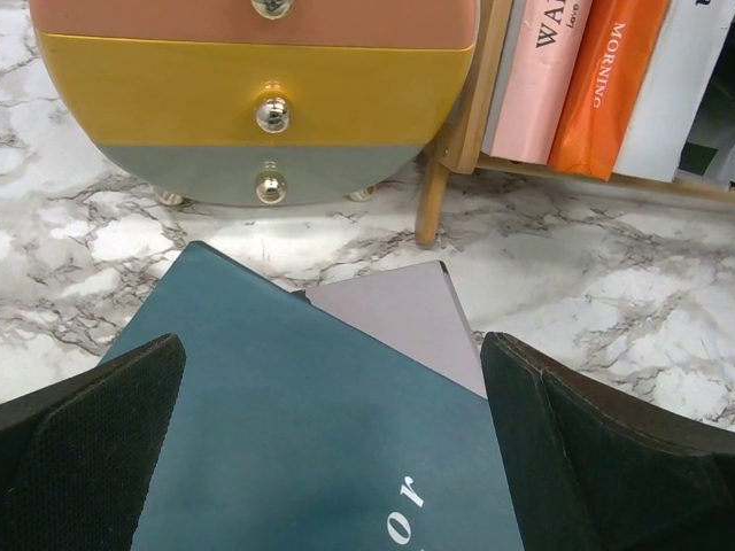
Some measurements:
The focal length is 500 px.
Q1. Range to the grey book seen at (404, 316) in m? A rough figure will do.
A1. 0.27

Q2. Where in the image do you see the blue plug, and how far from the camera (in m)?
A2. Not visible

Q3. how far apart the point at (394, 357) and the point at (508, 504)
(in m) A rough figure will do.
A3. 0.07

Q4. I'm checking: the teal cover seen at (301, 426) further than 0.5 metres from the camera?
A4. No

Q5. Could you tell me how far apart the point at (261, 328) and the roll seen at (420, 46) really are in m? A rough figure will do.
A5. Not in frame

